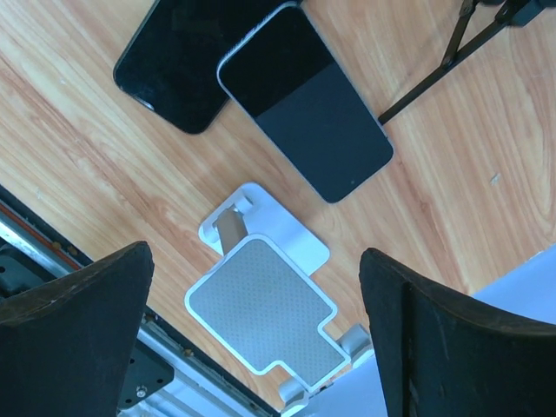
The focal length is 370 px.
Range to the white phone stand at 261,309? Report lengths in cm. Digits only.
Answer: 21.2
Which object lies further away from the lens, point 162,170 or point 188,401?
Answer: point 188,401
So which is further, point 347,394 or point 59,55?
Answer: point 347,394
